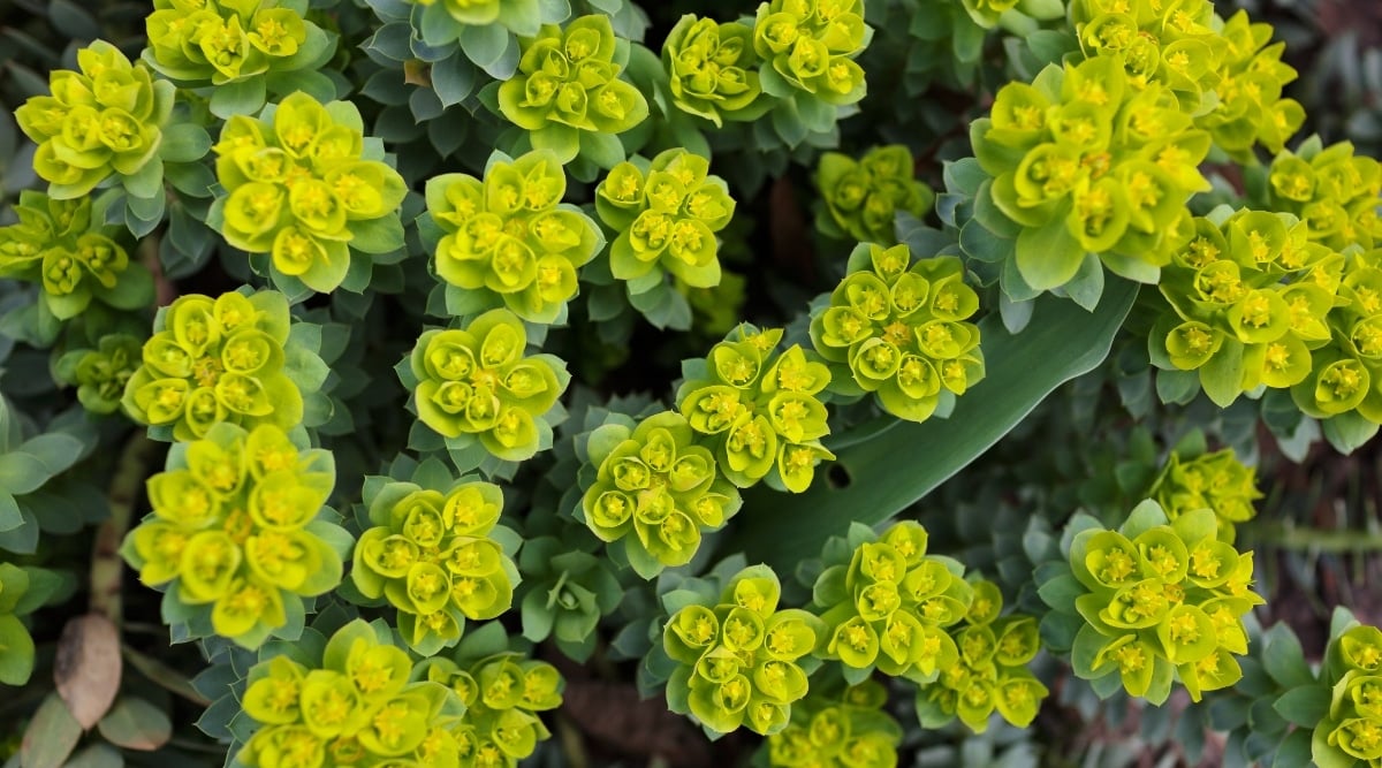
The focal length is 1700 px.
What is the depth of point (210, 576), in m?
0.39
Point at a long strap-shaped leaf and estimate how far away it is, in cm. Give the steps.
Pixel: (934, 441)
Edge pixels: (748, 557), (1133, 296)
Size in pixels = sqrt((1133 - 748)^2 + (557 - 296)^2) = 465 px
Actual size: about 13.0 cm
Depth = focal length * actual size / size in pixels = 1700 * 13.0 / 465 = 47.5 cm
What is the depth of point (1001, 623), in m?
0.48
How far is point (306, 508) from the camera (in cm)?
39.2
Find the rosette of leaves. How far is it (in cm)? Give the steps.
Pixel: (1084, 174)
Edge pixels: (995, 257), (1172, 91)
Size in pixels = sqrt((1172 - 995)^2 + (257 - 91)^2) = 243 px
Actual size: about 5.8 cm
Depth = focal length * actual size / size in pixels = 1700 * 5.8 / 243 = 40.6 cm
